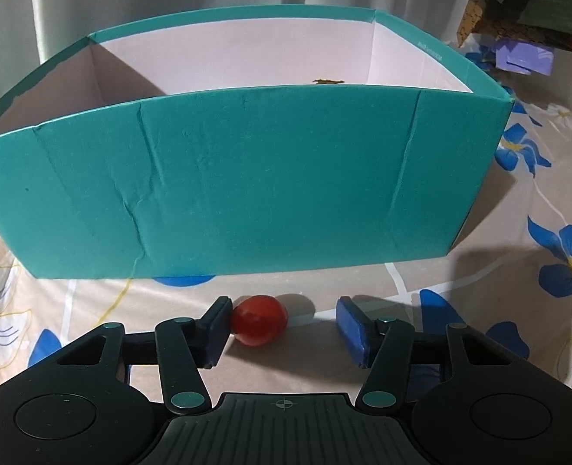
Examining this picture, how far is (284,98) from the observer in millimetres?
105

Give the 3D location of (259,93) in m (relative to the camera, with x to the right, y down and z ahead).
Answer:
(-0.009, -0.047, 0.102)

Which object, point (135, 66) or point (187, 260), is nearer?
point (187, 260)

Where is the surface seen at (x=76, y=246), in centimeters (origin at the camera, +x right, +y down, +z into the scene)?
(-11.6, 0.8, 15.3)

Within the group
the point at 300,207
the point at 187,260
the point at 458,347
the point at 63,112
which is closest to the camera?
the point at 458,347

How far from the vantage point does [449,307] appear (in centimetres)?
16.7

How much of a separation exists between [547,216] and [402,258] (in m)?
0.166

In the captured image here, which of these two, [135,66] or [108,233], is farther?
[135,66]

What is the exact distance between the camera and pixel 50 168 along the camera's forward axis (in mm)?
112

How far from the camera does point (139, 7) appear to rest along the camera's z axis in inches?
10.86

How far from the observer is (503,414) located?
1.93 inches

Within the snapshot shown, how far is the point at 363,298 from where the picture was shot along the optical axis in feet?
0.567

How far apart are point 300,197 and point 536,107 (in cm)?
50.5

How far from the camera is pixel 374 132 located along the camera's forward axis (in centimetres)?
11.9

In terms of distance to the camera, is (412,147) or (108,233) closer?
(412,147)

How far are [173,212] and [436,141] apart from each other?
0.393 ft

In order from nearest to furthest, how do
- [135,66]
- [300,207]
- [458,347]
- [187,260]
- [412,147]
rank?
[458,347], [412,147], [300,207], [187,260], [135,66]

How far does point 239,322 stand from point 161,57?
261mm

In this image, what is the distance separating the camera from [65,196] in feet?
0.411

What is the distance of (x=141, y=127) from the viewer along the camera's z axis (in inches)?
4.18

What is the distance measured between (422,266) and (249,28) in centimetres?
24.6

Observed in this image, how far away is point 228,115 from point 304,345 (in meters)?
0.113

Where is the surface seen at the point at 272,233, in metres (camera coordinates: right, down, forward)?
(-0.006, 0.000, 0.157)
